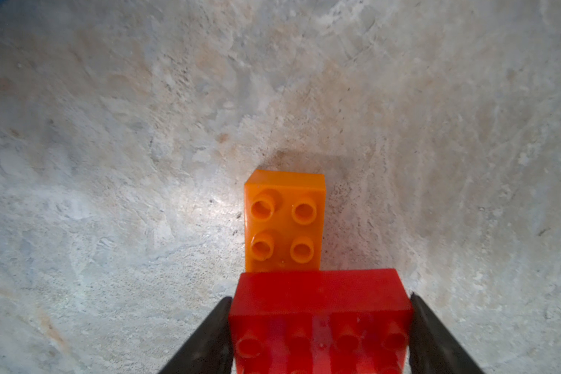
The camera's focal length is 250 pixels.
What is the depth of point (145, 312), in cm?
13.6
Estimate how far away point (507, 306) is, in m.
0.135
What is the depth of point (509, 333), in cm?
14.0
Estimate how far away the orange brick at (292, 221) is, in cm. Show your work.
Real size: about 2.9 cm
Edges: (244, 221), (323, 221)
Apparent size = 323 - 244 = 79 px
Depth = focal length * real size / apparent size = 250 * 2.9 / 79 = 9.2 cm
